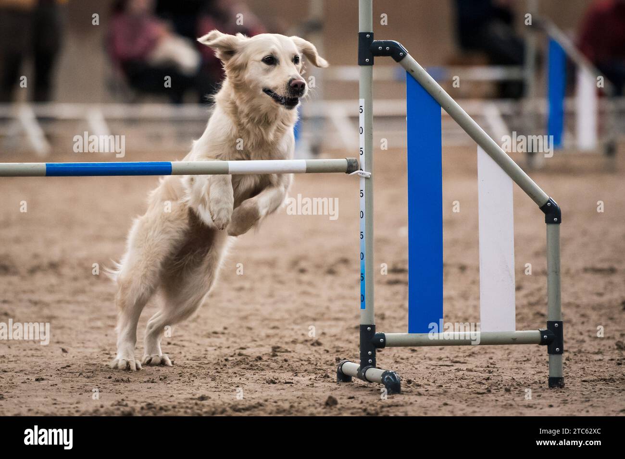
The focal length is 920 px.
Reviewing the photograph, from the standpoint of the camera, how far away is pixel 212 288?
4.94 metres

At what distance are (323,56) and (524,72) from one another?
384 centimetres

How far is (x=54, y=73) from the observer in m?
14.7

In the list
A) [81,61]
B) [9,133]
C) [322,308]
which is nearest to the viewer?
[322,308]

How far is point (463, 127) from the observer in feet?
13.6

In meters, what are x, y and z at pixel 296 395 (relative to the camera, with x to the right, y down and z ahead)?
(-0.07, 0.73, 4.02)

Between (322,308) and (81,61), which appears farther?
(81,61)

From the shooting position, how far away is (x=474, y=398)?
3.97 m

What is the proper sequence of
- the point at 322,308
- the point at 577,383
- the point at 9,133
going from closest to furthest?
1. the point at 577,383
2. the point at 322,308
3. the point at 9,133

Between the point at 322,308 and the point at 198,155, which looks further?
the point at 322,308

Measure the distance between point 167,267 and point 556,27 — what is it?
13.9m

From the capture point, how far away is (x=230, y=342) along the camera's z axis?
5289 millimetres

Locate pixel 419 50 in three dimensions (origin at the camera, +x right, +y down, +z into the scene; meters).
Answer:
(2.00, -3.34, 17.06)

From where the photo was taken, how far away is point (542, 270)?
721 cm

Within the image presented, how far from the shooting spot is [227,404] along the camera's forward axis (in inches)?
151

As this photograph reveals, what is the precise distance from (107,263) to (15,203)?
10.8ft

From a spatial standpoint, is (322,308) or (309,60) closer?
(309,60)

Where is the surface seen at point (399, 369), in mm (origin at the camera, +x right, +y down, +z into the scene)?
(437, 702, 4594)

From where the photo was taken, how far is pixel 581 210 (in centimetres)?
966

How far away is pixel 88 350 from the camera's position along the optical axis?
5035 mm

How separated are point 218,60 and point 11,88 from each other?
10.5ft

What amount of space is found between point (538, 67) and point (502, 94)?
165 centimetres

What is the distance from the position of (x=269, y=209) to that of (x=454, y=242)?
413cm
